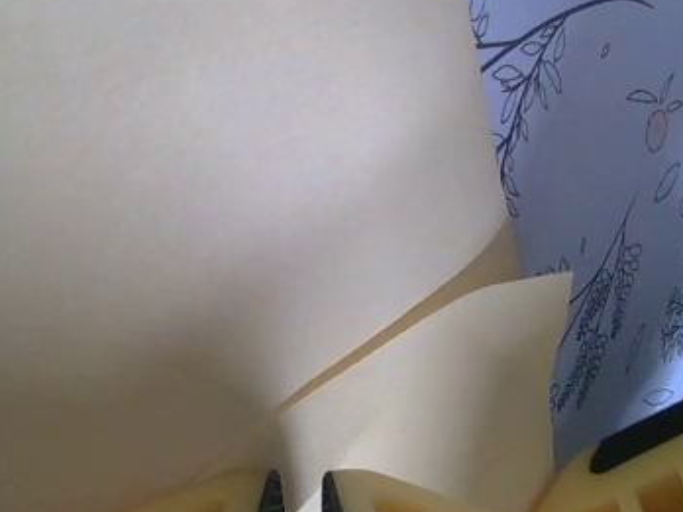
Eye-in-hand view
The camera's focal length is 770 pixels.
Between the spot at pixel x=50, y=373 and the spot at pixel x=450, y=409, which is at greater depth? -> spot at pixel x=450, y=409
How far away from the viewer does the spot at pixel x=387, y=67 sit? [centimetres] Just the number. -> 9.9
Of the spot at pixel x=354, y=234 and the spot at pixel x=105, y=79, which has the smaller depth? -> spot at pixel x=105, y=79
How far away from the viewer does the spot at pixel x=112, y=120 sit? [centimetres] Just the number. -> 7.3
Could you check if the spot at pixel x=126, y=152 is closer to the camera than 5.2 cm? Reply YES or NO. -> NO
